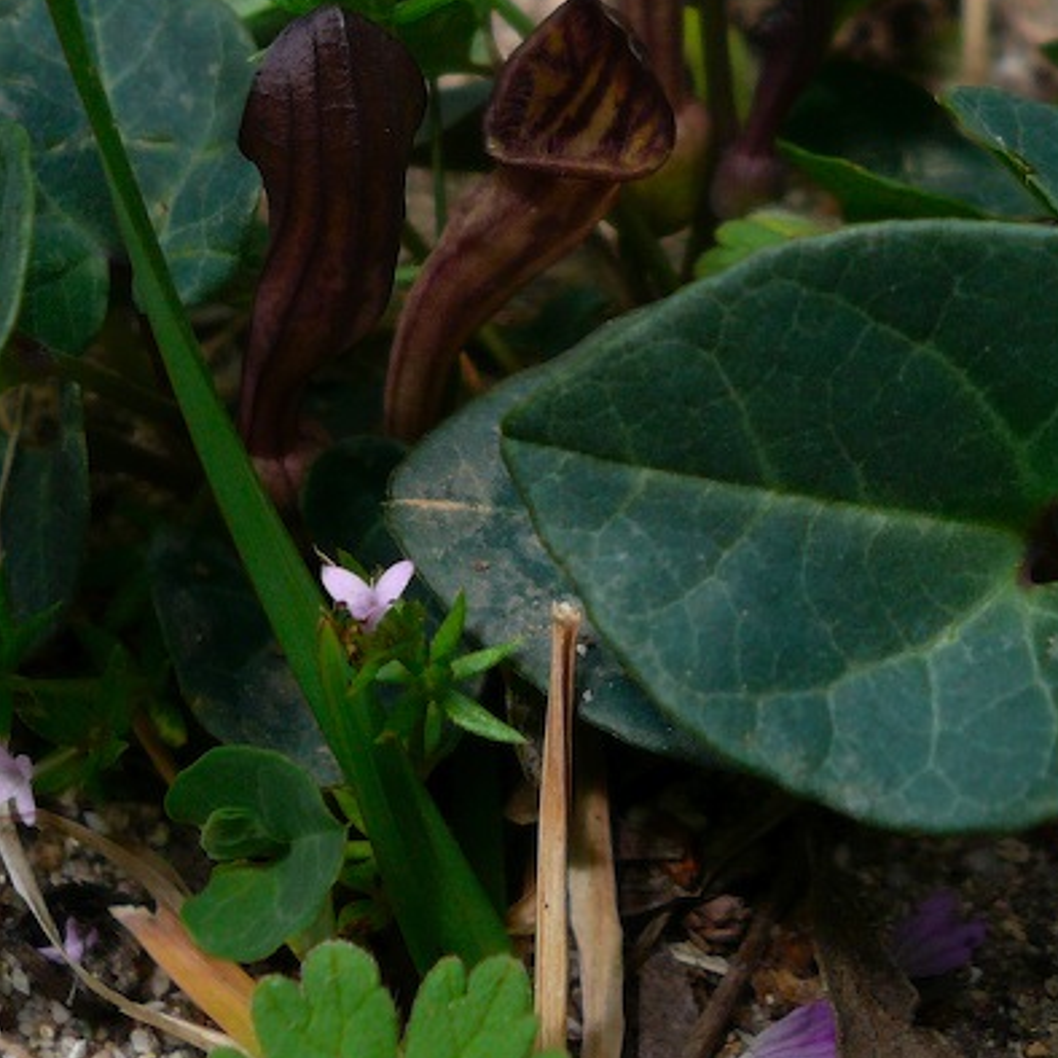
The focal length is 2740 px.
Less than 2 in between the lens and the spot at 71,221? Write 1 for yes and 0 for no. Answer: 0
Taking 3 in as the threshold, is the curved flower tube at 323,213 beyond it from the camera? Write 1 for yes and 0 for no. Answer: 1
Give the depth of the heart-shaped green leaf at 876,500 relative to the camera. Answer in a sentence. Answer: Along the camera's viewing axis, the heart-shaped green leaf at 876,500 is 5.3 in out.
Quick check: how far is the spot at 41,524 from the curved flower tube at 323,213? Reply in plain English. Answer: Straight-line distance, the spot at 41,524 to the curved flower tube at 323,213: 0.9 in.
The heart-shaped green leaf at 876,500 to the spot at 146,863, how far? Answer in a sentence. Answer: In the real scene, the heart-shaped green leaf at 876,500 and the spot at 146,863 are separated by 1.9 in, point to point.
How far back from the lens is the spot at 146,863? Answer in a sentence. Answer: The spot at 146,863 is at a depth of 6.1 in.
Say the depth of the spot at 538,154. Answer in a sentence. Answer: The z-distance from the camera to the spot at 538,154 is 5.8 in.
